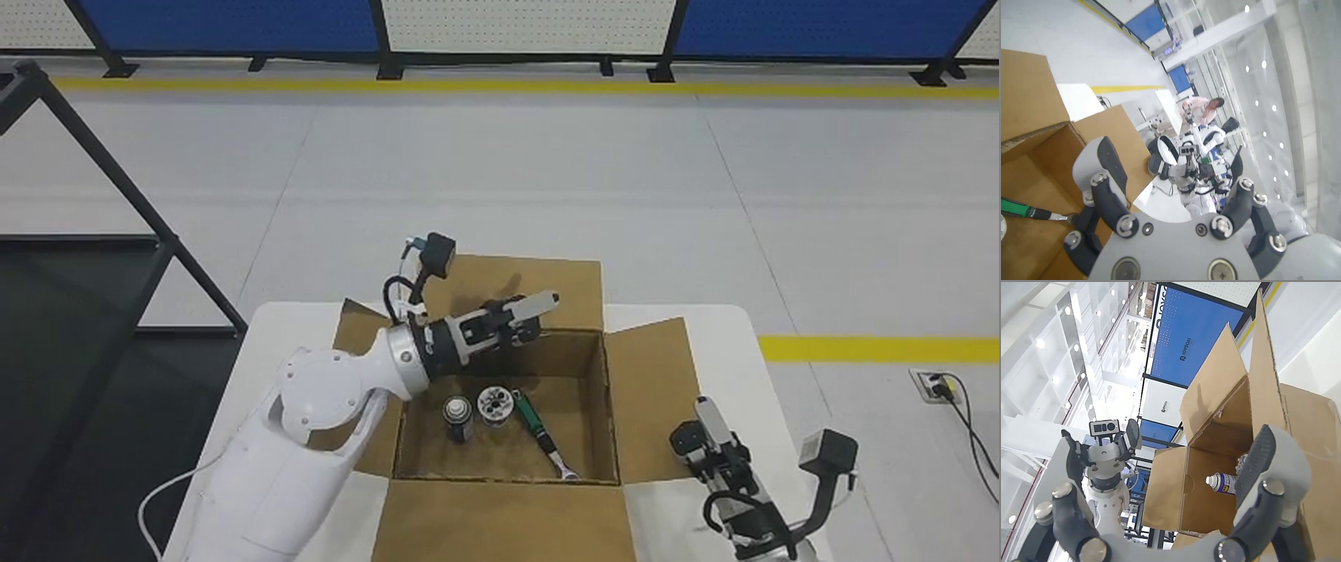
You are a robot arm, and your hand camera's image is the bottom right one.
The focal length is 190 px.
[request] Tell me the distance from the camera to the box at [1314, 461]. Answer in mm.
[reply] 235
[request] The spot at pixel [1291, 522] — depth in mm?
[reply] 74
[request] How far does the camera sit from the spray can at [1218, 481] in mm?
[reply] 414
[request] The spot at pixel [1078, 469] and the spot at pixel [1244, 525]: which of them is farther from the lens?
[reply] spot at pixel [1078, 469]
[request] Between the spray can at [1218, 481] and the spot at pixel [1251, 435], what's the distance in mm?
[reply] 130
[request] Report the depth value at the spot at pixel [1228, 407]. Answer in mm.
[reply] 356
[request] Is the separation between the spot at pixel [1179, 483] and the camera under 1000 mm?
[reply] Yep.
